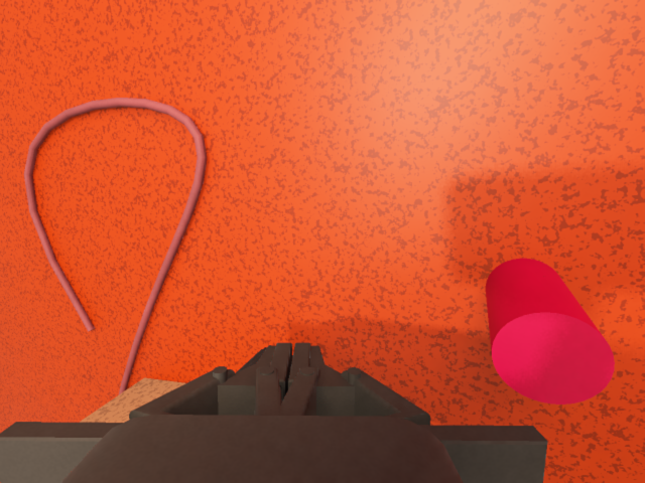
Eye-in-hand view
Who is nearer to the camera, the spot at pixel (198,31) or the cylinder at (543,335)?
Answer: It looks like the cylinder at (543,335) is nearer.
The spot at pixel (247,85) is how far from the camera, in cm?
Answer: Approximately 14.9 centimetres.
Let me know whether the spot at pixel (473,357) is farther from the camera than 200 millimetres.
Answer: no
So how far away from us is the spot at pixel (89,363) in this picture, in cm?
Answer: It's 27.3 centimetres away.
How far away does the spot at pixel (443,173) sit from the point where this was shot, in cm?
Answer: About 12.3 centimetres.
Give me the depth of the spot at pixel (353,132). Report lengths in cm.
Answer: Depth: 13.4 centimetres.
